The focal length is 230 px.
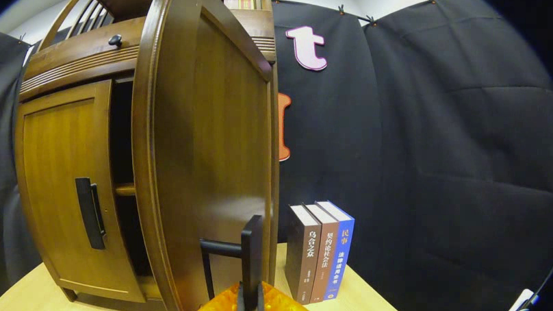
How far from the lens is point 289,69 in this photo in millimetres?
883

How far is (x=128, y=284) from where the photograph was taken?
0.30 meters

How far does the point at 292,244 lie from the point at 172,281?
482 millimetres

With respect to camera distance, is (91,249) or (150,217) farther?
(91,249)

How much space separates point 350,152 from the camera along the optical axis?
3.097ft

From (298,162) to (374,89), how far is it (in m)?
0.60

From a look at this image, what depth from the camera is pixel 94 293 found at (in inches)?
10.85

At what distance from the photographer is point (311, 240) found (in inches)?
17.35

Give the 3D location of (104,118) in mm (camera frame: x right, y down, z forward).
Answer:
(-284, -84, 280)

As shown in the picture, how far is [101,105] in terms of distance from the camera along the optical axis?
27.6 centimetres

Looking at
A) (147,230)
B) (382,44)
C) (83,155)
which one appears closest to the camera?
(147,230)

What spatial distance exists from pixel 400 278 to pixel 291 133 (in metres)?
0.91

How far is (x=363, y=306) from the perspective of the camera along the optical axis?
41.5 centimetres

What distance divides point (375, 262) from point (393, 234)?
0.666ft

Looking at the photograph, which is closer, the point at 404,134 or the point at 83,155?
the point at 83,155

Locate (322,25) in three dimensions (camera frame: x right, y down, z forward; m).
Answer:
(0.277, -0.793, 0.963)

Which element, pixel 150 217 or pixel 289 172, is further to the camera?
pixel 289 172

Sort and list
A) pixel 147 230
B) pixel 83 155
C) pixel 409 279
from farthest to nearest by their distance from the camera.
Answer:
pixel 409 279 → pixel 83 155 → pixel 147 230

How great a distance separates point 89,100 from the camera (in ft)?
0.88

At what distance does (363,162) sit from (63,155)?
1056mm

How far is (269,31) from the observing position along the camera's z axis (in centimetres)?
34.5

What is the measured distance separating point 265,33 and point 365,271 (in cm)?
122.1

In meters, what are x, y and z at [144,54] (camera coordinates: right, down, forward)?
(-0.069, -0.067, 0.093)
